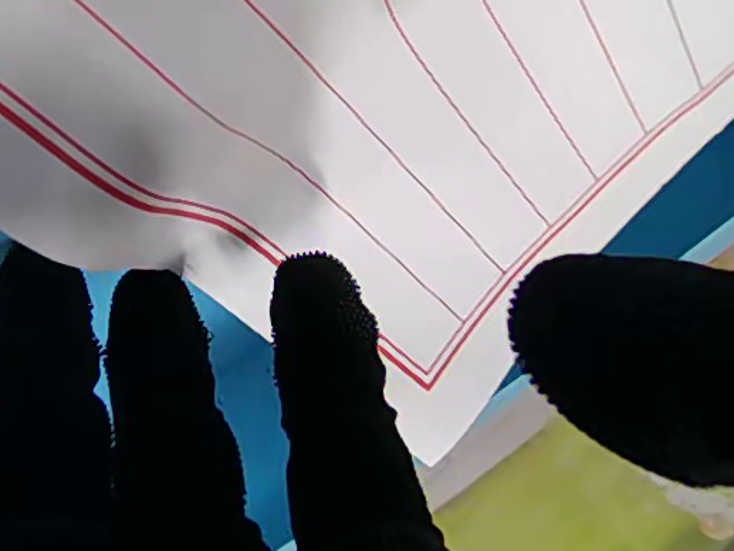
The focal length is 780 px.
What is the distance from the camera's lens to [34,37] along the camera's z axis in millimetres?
101

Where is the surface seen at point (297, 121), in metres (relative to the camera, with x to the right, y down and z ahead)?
(-0.013, -0.028, 0.141)

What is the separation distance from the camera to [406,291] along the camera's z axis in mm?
193

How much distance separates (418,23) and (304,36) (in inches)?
1.00

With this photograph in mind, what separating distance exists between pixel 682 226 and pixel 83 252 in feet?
0.544

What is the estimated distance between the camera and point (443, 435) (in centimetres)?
23.5

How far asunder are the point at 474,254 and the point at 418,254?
0.061 feet

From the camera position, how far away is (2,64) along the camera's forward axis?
0.331 ft

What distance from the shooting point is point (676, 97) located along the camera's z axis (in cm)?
20.4

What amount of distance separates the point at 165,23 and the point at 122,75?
11mm

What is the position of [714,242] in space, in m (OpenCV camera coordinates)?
(0.090, -0.010, 0.239)

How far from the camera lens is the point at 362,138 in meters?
0.155

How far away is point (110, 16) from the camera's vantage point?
0.346 ft

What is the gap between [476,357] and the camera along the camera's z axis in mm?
224

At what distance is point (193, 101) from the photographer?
12.5 centimetres

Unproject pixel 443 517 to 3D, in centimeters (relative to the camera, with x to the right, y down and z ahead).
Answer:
(4.0, 13.9, 49.1)
